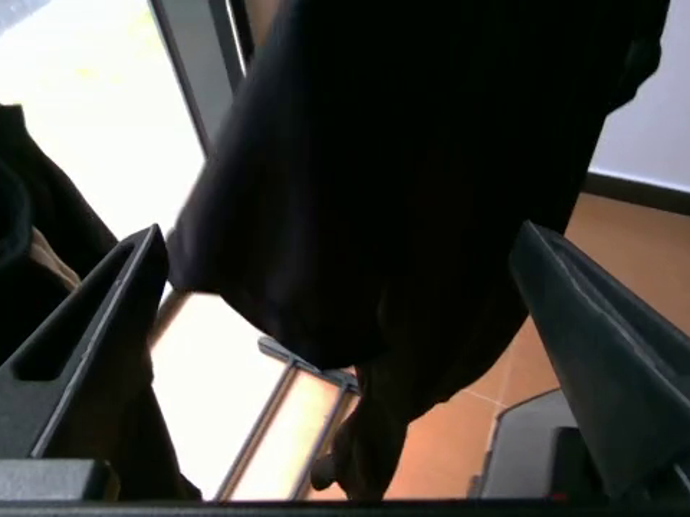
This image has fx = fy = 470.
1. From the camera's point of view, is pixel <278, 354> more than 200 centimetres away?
no
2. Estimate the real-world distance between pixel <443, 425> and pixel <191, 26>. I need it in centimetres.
About 115.7 centimetres.
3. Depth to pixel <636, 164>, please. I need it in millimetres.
It's roughly 1450 millimetres from the lens.
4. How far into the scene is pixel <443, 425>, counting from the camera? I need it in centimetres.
Close to 115.6 centimetres.
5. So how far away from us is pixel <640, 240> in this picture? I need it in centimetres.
I'd say 145.2 centimetres.
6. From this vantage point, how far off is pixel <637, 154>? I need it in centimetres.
Roughly 142.6 centimetres from the viewpoint.
